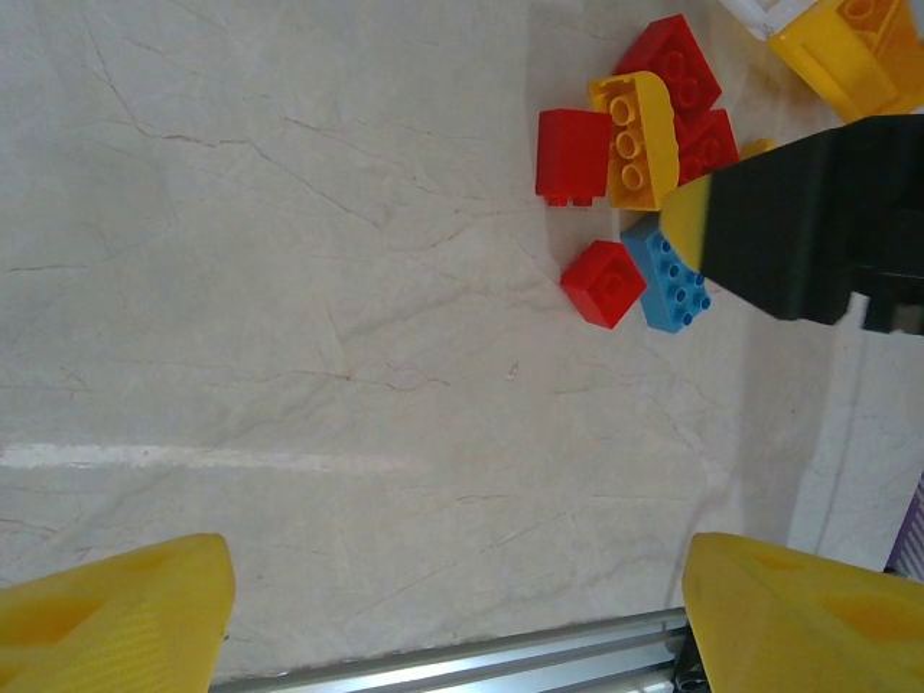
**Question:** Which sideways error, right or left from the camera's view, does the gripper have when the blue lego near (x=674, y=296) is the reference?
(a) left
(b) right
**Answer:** a

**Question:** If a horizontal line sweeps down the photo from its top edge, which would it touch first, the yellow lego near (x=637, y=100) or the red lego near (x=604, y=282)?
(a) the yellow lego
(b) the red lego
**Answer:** a

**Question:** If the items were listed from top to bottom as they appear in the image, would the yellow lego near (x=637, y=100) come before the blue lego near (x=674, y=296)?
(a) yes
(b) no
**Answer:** a

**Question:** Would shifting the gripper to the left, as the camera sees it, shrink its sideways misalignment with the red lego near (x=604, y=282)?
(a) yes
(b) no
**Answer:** b

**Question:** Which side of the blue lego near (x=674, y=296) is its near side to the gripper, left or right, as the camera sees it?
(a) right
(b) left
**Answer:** b

